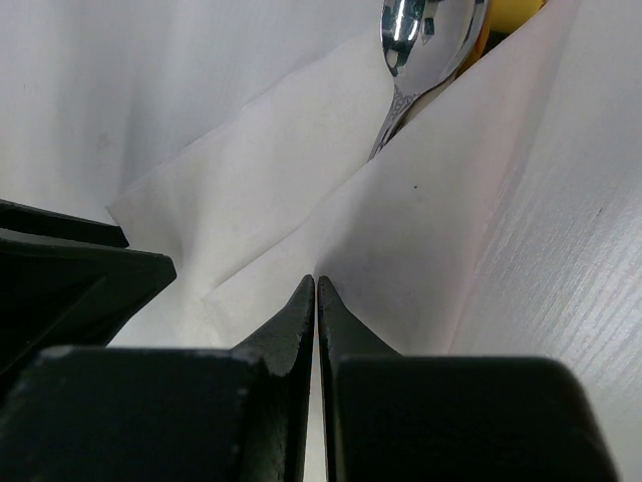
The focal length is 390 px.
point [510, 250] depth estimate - 12.6cm
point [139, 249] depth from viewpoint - 19.4cm
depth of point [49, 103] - 20.1cm
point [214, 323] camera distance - 18.0cm
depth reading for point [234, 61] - 15.4cm
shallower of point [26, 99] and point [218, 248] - point [218, 248]
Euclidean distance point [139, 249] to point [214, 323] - 5.4cm
